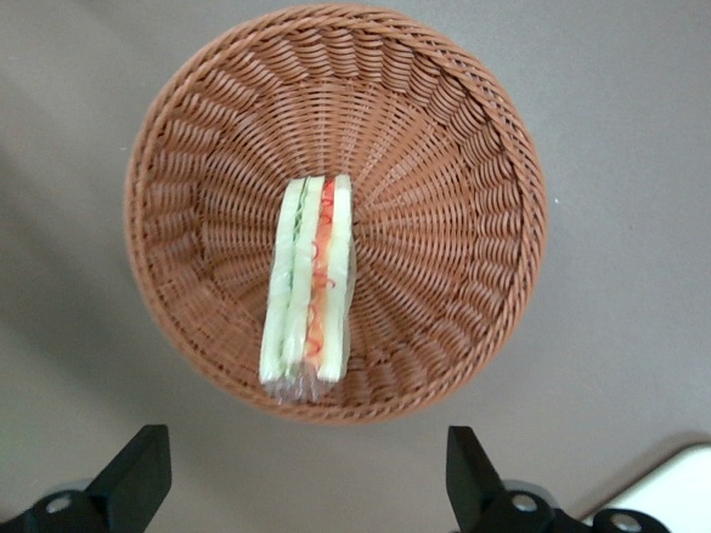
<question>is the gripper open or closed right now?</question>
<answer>it's open</answer>
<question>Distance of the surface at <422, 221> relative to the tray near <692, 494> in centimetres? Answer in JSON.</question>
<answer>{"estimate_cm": 35.4}</answer>
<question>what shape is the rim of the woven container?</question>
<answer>it's round.</answer>
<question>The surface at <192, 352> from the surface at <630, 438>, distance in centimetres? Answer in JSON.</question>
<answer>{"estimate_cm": 38.0}</answer>
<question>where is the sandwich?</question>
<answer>it's in the wicker basket.</answer>
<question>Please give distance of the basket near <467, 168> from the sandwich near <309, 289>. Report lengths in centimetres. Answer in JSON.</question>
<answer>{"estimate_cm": 15.3}</answer>
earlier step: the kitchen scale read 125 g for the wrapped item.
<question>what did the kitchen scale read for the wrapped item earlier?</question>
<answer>it read 125 g.</answer>
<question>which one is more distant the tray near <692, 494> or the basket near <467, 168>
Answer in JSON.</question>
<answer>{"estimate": "tray"}</answer>
